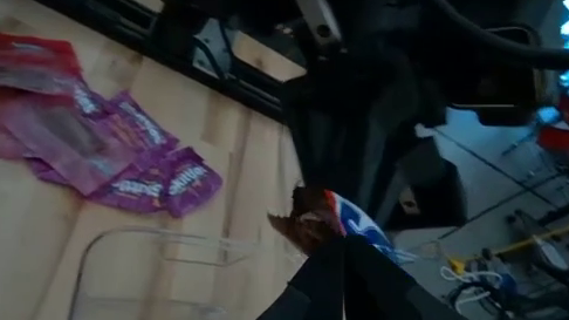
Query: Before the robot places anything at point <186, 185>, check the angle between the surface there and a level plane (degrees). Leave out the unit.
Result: 9
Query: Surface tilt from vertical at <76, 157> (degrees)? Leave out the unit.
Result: 85
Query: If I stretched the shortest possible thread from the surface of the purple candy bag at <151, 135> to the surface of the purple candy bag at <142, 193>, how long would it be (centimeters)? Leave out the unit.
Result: 3.0
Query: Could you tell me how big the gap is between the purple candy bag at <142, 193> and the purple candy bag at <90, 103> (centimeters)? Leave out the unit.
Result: 7.0
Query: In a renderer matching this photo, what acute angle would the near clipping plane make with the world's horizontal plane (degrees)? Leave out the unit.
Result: 51
